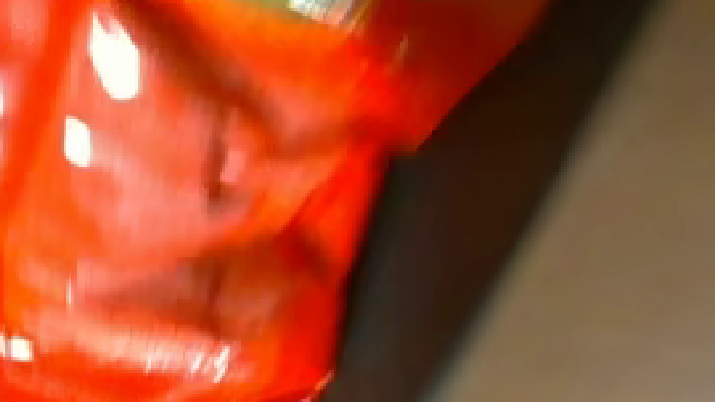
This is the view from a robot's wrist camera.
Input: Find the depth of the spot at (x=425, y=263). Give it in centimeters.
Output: Estimated at 20cm.
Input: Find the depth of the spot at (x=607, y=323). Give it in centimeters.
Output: Estimated at 21cm.
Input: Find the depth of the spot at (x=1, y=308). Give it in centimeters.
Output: Estimated at 14cm.
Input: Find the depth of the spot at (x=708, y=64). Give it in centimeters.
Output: Estimated at 19cm.
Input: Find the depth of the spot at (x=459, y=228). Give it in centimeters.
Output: Estimated at 20cm.
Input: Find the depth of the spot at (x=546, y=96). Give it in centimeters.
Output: Estimated at 19cm.
